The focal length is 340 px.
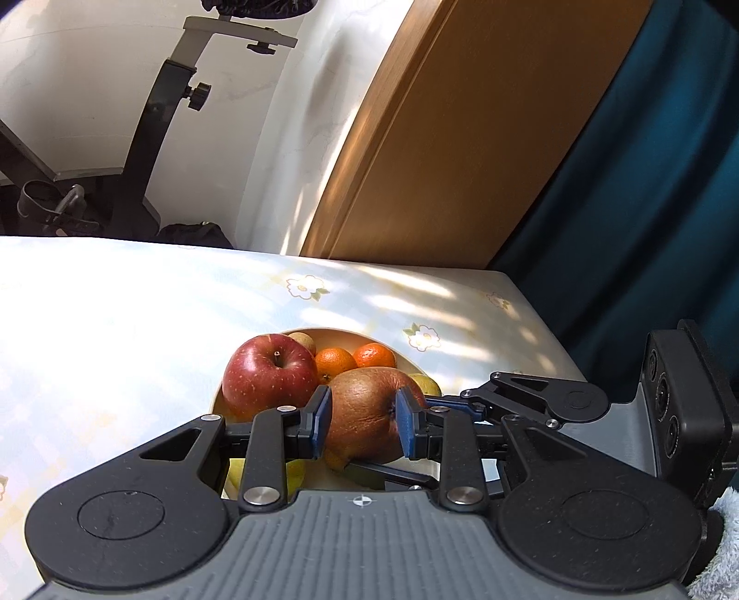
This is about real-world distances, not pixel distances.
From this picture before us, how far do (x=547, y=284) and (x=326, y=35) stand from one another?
62.3 centimetres

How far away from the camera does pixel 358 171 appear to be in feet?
1.211

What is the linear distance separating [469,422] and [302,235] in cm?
46.9

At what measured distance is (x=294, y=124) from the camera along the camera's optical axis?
1.935ft

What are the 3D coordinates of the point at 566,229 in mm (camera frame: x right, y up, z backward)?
(357, 147, -526)

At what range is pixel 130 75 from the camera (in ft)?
1.775

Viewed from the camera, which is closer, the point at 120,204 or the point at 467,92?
the point at 467,92

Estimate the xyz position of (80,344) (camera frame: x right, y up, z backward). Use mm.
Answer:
(-224, -25, -203)

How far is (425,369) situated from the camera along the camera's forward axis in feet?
1.129

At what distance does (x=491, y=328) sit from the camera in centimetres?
44.8

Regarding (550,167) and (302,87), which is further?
(302,87)

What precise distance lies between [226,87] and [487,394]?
894 mm

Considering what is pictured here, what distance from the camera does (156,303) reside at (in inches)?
10.41

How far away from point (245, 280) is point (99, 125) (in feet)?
2.504

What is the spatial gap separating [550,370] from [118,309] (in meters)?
0.523

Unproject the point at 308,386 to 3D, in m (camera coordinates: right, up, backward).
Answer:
(-0.035, -0.045, -0.208)

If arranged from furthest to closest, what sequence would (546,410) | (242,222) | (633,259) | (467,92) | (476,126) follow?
(242,222) → (633,259) → (476,126) → (467,92) → (546,410)

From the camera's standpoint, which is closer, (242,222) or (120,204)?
(120,204)

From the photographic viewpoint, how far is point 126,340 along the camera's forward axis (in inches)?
8.95

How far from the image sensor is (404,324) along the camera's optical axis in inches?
15.05

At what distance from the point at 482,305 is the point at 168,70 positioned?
641 mm

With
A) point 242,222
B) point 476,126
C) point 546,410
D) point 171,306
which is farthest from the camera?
point 242,222

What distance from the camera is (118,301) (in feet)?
0.806
